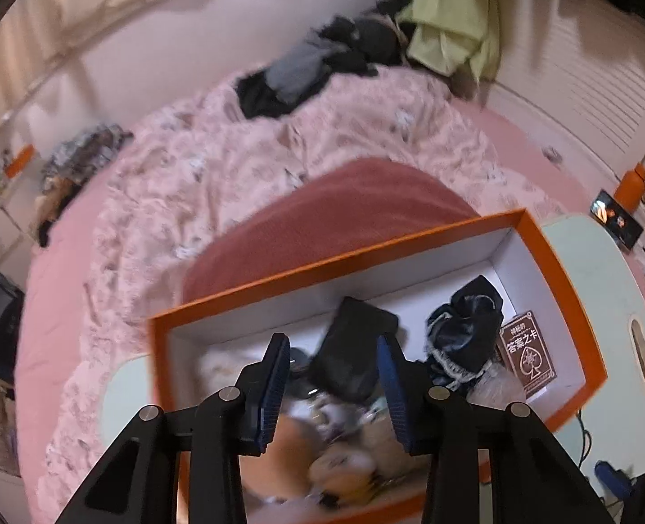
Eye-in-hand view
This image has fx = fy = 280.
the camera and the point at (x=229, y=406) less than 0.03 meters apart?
No.
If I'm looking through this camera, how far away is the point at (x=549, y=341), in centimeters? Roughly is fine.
Roughly 13 centimeters.
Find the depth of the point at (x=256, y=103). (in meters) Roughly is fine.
Roughly 0.73 meters.
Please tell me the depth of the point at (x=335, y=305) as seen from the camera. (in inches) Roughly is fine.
Roughly 7 inches.
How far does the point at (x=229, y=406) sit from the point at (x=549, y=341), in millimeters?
Roughly 191 millimeters.
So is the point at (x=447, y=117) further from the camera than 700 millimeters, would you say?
No.
